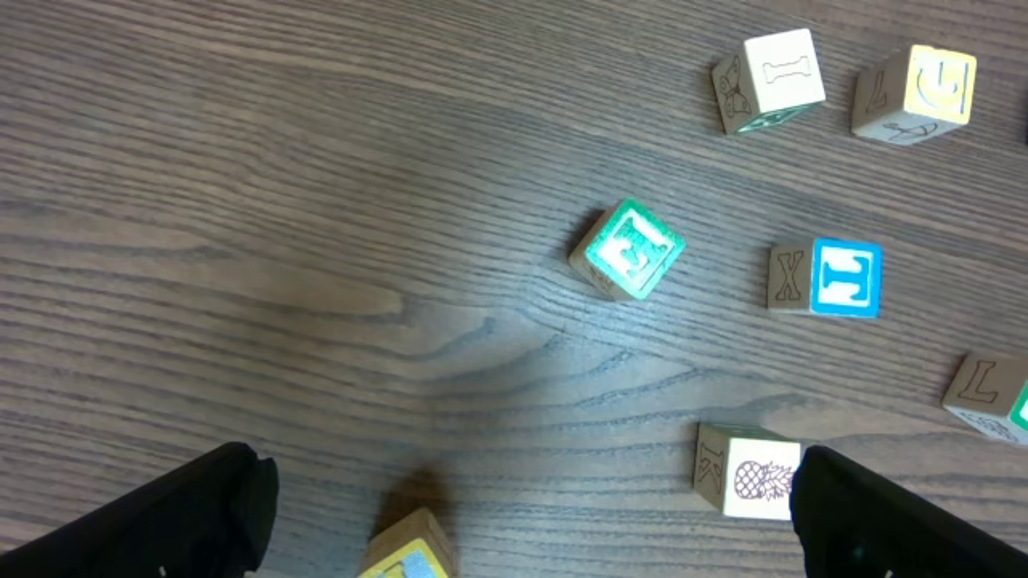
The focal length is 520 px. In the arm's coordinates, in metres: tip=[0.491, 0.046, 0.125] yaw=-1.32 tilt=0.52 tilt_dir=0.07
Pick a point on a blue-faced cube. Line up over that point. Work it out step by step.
Blue-faced cube: pixel (823, 270)
Spot straight below the gripper: (480, 386)
Error right in the image ~ 0.136 m
Error up in the image ~ 0.050 m
Image right, in the arm's axes = (cos(yaw), sin(yaw)) = (cos(-1.32), sin(-1.32)) = (0.248, -0.969)
Image up, in the arm's axes = (-sin(yaw), cos(yaw)) = (0.969, 0.248)
Move = error right * image right + error up * image up = 0.136 * (0.248, -0.969) + 0.050 * (0.969, 0.248) = (0.082, -0.119) m
Goal = tip + move = (0.491, 0.046) + (0.082, -0.119) = (0.573, -0.073) m
Distance to move = sqrt(0.082**2 + (-0.119)**2) = 0.145 m
Lined up already (within 0.02 m)? 0.145 >= 0.02, so no
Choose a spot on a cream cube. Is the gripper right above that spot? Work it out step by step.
Cream cube: pixel (916, 90)
Spot straight below the gripper: (480, 386)
Error right in the image ~ 0.178 m
Error up in the image ~ 0.126 m
Image right, in the arm's axes = (cos(yaw), sin(yaw)) = (cos(-1.32), sin(-1.32)) = (0.248, -0.969)
Image up, in the arm's axes = (-sin(yaw), cos(yaw)) = (0.969, 0.248)
Move = error right * image right + error up * image up = 0.178 * (0.248, -0.969) + 0.126 * (0.969, 0.248) = (0.166, -0.141) m
Goal = tip + move = (0.491, 0.046) + (0.166, -0.141) = (0.657, -0.095) m
Distance to move = sqrt(0.166**2 + (-0.141)**2) = 0.218 m
Lined up (within 0.02 m)? 0.218 >= 0.02, so no
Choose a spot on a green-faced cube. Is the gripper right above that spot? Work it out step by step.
Green-faced cube: pixel (622, 257)
Spot straight below the gripper: (480, 386)
Error right in the image ~ 0.053 m
Error up in the image ~ 0.053 m
Image right, in the arm's axes = (cos(yaw), sin(yaw)) = (cos(-1.32), sin(-1.32)) = (0.248, -0.969)
Image up, in the arm's axes = (-sin(yaw), cos(yaw)) = (0.969, 0.248)
Move = error right * image right + error up * image up = 0.053 * (0.248, -0.969) + 0.053 * (0.969, 0.248) = (0.065, -0.038) m
Goal = tip + move = (0.491, 0.046) + (0.065, -0.038) = (0.556, 0.008) m
Distance to move = sqrt(0.065**2 + (-0.038)**2) = 0.075 m
Lined up (within 0.02 m)? 0.075 >= 0.02, so no
